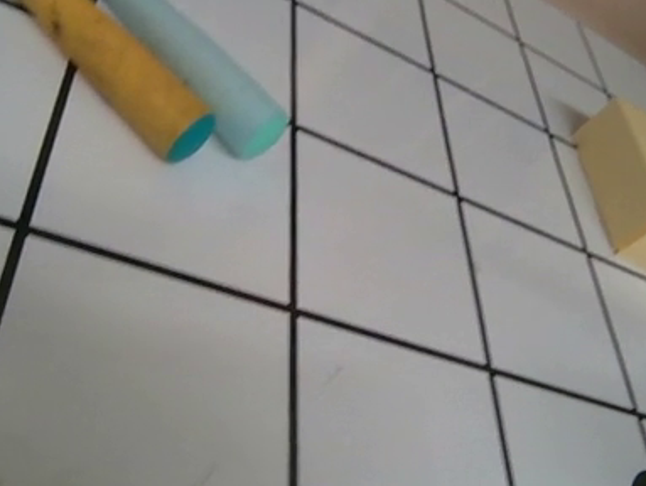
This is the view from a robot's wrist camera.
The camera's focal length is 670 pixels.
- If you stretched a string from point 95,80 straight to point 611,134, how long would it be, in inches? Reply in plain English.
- That's roughly 13.3in.
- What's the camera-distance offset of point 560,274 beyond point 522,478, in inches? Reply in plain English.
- My estimate is 3.9in.
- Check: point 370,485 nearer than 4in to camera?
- no
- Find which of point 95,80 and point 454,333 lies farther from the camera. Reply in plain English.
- Point 454,333 is farther.
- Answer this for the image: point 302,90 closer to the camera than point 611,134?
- yes
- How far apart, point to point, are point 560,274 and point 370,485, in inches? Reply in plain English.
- About 7.6in apart.
